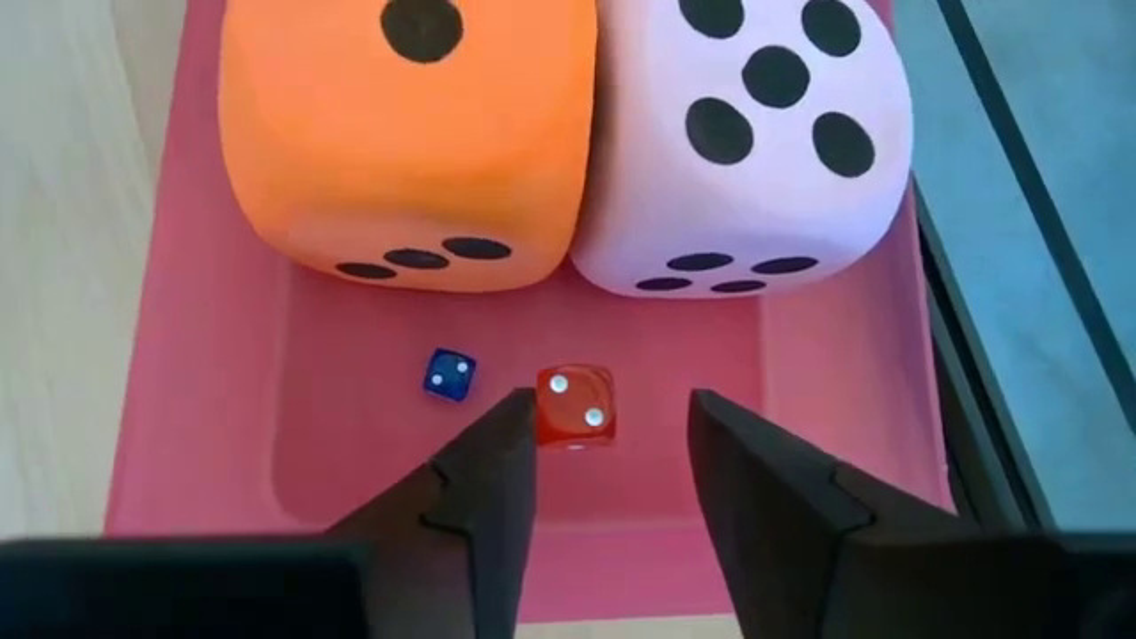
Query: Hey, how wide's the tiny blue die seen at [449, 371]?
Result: 14 mm.
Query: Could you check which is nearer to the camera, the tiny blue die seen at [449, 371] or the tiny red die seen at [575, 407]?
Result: The tiny red die.
